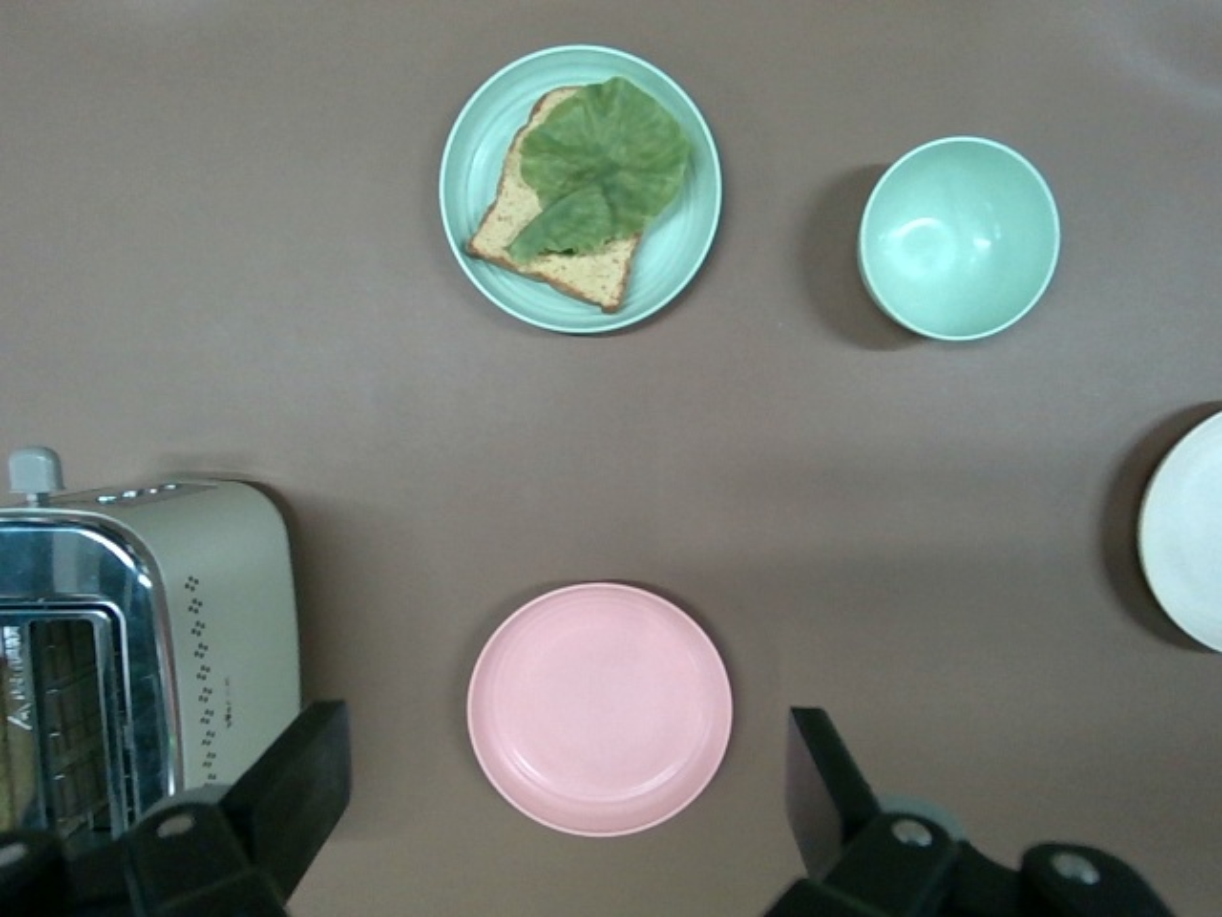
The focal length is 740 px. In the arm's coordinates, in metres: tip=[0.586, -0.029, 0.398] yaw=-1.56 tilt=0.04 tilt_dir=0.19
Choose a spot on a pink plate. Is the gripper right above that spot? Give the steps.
Pink plate: pixel (600, 709)
Spot straight below the gripper: (608, 523)
Error right in the image ≈ -0.010 m
Error up in the image ≈ -0.145 m
Image right, in the arm's axes = (cos(yaw), sin(yaw)) = (cos(-1.56), sin(-1.56)) = (0.011, -1.000)
Image up, in the arm's axes = (-sin(yaw), cos(yaw)) = (1.000, 0.011)
Move = error right × image right + error up × image up = -0.010 × (0.011, -1.000) + (-0.145) × (1.000, 0.011) = (-0.145, 0.008) m
Target = tip + move = (0.586, -0.029) + (-0.145, 0.008) = (0.441, -0.021) m
Length of the move = √((-0.145)² + 0.008²) = 0.145 m
Lined up (within 0.02 m)? 0.145 ≥ 0.02, so no
